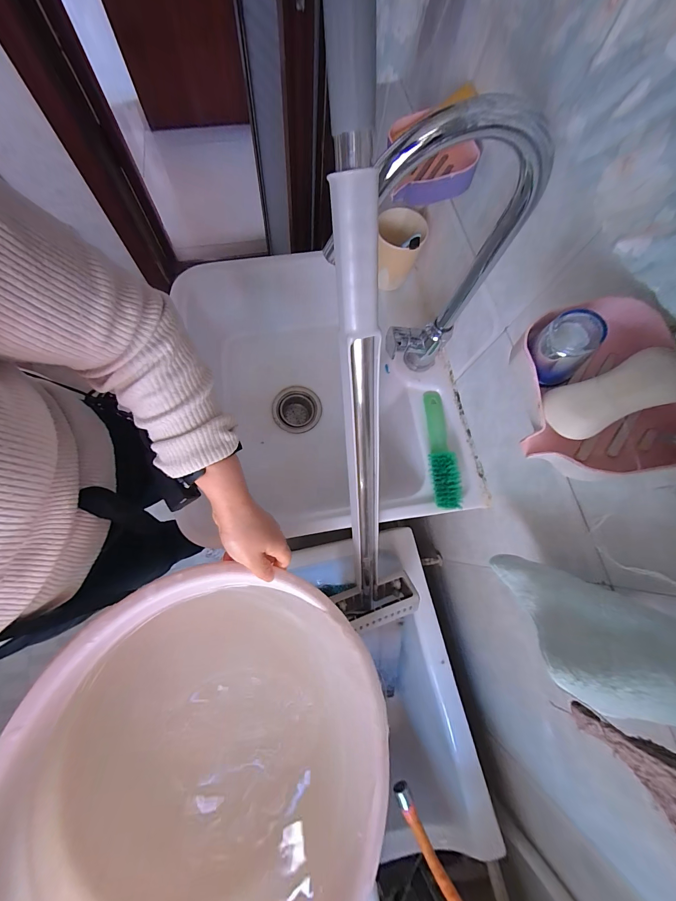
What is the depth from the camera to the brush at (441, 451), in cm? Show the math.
Opposite edges: (432, 391), (450, 509)
True span parallel to the image plane ≈ 18.7 cm
Span in pixels = √((450 − 432)² + (509 − 391)²) = 119 px
Focal length ≈ 320 px
Depth = focal length × true span ÷ span in pixels = 320 × 18.7 ÷ 119 = 50.3 cm
